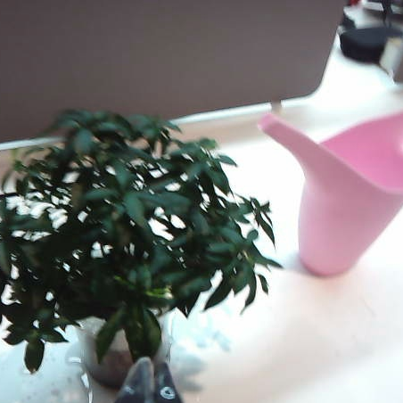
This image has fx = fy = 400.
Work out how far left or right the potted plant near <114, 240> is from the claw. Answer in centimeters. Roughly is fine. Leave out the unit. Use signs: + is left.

+4

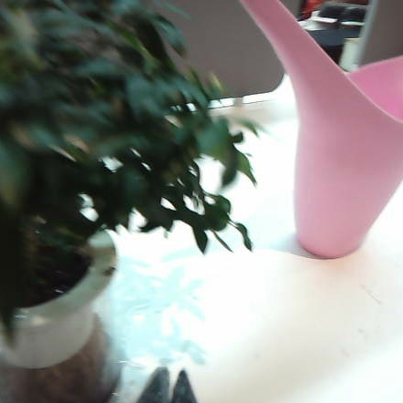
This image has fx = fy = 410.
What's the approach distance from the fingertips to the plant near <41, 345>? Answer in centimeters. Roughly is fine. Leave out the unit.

13

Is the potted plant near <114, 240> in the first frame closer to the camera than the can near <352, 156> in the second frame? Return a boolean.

true

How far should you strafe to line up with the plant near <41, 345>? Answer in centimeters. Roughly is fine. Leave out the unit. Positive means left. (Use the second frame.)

+10

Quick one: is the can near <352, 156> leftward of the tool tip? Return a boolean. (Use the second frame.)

false

